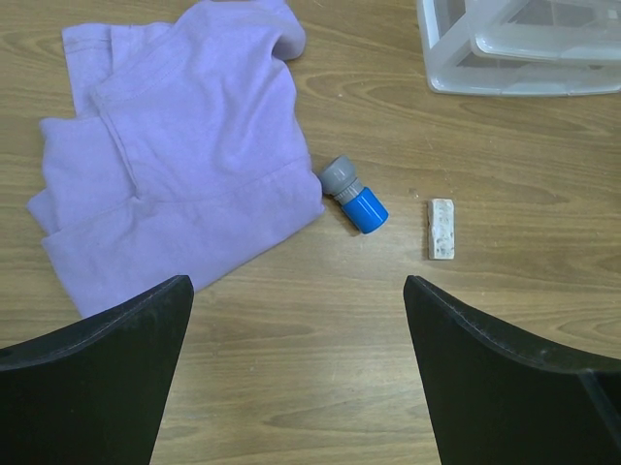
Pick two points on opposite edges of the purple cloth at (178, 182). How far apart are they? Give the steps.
Real size ≈ 20.9 cm
Edges: (147, 26), (200, 288)
Apparent size = √((200 - 147)² + (288 - 26)²) = 267 px
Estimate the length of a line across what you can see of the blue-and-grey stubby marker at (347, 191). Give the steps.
Real size ≈ 6.3 cm
Edges: (329, 166), (375, 228)
Apparent size = √((375 - 329)² + (228 - 166)²) = 77 px
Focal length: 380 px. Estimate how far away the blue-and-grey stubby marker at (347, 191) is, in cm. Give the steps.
Distance = focal length · real size / apparent size = 380 · 6.3 / 77 = 31.1 cm
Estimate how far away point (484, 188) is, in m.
0.36
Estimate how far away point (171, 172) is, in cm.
26.8
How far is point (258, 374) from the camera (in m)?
0.30
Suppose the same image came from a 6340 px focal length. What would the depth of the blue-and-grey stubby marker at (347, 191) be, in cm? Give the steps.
Distance = focal length · real size / apparent size = 6340 · 6.3 / 77 = 518.7 cm
